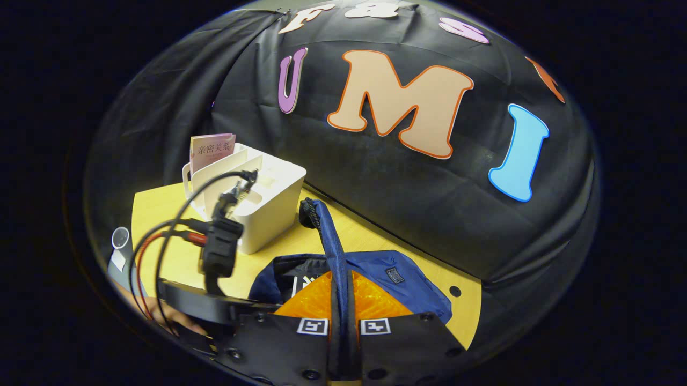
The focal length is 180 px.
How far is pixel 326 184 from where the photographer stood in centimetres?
63.8

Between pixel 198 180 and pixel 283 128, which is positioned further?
pixel 283 128

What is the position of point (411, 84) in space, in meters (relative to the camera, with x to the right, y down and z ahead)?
(0.167, -0.320, 0.317)

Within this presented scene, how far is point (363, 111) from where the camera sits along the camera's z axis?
0.428m

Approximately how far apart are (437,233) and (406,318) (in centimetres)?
50.3

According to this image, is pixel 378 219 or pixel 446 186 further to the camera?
pixel 378 219

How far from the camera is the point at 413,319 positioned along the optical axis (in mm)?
60

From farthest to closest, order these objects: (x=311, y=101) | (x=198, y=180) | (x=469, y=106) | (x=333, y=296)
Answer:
(x=311, y=101) > (x=198, y=180) > (x=469, y=106) > (x=333, y=296)

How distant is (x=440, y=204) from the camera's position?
0.440 m

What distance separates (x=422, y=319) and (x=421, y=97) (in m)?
0.464

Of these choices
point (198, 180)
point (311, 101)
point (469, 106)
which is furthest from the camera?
point (311, 101)

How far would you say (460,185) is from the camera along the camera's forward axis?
0.384 m

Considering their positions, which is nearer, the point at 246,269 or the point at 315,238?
the point at 246,269

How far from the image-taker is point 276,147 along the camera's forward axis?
63.7cm

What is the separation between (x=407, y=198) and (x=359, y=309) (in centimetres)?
45.7

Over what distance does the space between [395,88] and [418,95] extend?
2.43 inches

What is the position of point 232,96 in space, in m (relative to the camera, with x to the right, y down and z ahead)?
(-0.543, -0.560, 0.562)

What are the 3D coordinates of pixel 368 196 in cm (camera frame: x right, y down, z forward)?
(8.1, -0.4, 57.1)

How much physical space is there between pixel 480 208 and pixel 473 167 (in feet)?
0.440

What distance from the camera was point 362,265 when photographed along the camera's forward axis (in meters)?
0.385

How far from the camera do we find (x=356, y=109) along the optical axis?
43.4cm

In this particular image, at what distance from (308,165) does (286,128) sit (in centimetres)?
18.3

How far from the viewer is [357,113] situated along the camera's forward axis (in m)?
0.440
